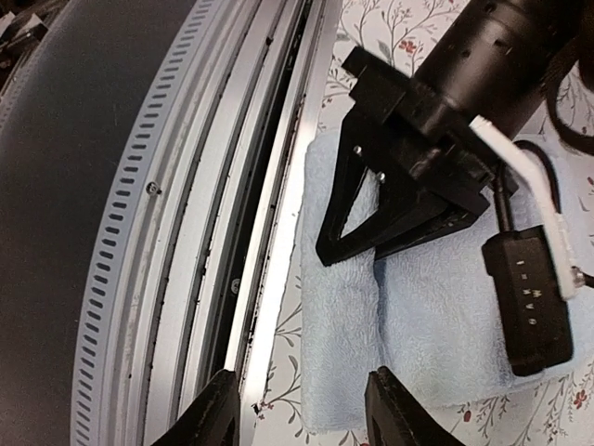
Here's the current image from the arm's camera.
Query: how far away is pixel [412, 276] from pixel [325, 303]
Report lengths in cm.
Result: ~6 centimeters
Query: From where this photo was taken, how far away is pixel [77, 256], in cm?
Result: ~24 centimeters
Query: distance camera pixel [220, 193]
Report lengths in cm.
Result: ~23 centimeters
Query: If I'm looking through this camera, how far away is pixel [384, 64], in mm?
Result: ~108 millimeters
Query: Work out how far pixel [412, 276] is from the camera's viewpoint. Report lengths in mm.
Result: ~182 millimeters
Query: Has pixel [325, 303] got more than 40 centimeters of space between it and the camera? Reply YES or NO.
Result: NO
